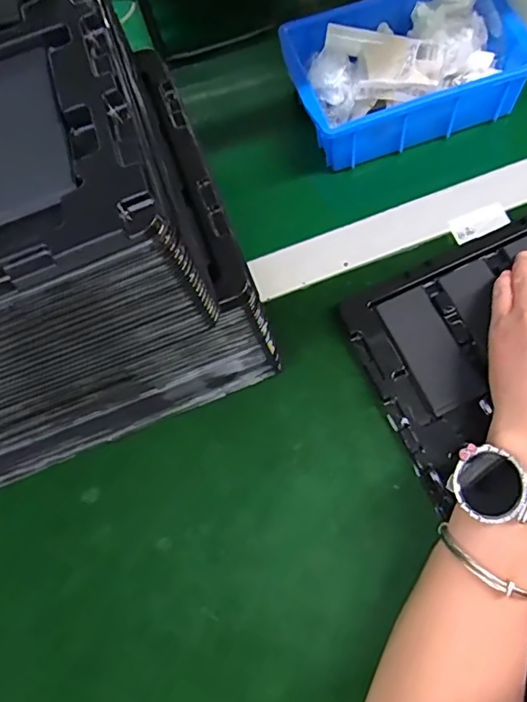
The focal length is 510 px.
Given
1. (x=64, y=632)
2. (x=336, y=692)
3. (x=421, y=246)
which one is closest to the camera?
(x=336, y=692)

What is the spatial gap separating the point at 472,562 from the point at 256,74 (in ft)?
1.528

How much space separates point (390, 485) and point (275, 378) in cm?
12.0

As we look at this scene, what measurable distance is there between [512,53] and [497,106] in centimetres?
4.5

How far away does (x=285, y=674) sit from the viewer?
35.9cm

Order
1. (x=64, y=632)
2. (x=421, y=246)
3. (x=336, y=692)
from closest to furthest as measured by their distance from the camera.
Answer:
(x=336, y=692), (x=64, y=632), (x=421, y=246)

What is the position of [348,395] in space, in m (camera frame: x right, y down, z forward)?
(0.069, 0.035, 0.405)

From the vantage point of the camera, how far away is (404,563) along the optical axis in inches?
14.30

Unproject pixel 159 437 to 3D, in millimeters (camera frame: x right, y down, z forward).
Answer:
(-80, 66, 415)

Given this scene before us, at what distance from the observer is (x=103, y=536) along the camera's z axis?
40.1 cm

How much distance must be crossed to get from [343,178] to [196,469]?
290mm

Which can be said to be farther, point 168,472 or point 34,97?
point 168,472

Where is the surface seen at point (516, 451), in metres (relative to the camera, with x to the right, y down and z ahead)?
(0.154, 0.061, 0.304)

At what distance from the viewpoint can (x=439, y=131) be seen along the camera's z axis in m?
0.447

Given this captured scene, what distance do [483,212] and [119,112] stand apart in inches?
12.85

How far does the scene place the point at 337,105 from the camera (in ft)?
1.445

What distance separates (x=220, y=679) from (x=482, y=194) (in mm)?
423

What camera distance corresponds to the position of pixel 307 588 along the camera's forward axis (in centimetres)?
37.4

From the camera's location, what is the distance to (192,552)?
391 mm

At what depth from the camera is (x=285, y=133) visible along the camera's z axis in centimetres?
48.6

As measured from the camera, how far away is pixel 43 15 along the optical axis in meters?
0.251

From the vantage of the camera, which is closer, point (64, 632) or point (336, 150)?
point (64, 632)

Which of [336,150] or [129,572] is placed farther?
[336,150]
